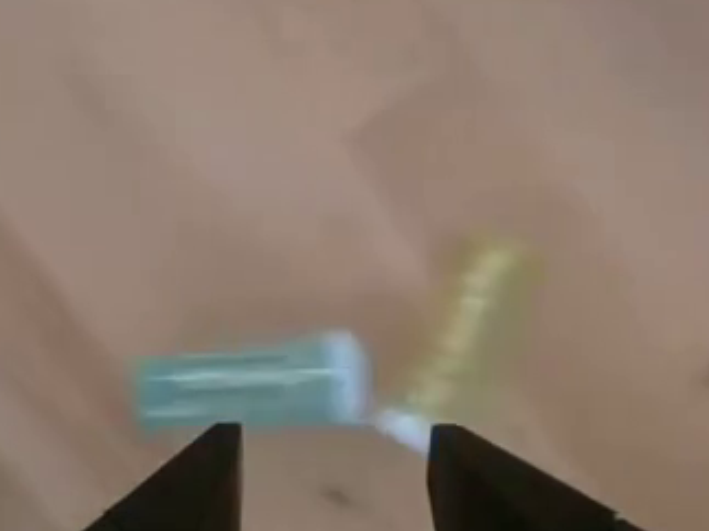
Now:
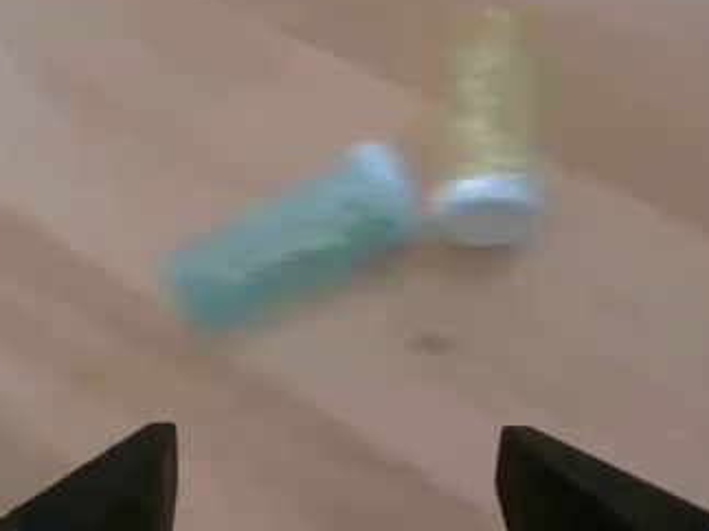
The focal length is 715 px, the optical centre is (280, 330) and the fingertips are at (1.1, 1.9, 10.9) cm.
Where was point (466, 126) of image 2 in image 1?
[441, 344]
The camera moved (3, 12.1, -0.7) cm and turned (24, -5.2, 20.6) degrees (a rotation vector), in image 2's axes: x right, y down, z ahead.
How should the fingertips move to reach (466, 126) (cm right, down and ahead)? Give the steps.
Same point in image 1: (441, 344)
Lens distortion: small
With the camera's turn undone = (441, 344) rotated by (-24, 5.2, -20.6) degrees = (579, 582)
Disparity in y = 582 - 126 = 456 px
Pixels from centre = 582 - 330 = 252 px
Depth = (focal length × move down - pixels from centre × move ahead) / disparity = (715 × 12.1 - 252 × (-0.7)) / 456 = (8651.5 - (-176.4)) / 456 = 8827.9 / 456 = 19.4 cm
Right of the camera = (x - centre x) × depth / focal length = (466 - 280) × 19.4 / 715 = 5.0 cm
Down from the camera = (y - centre y) × depth / focal length = (126 - 330) × 19.4 / 715 = -5.5 cm
Offset = (right, down, depth) - fingertips = (5.0, -5.5, 19.4) - (1.1, 1.9, 10.9) = (3.9, -7.4, 8.5) cm
Between the fingers? no
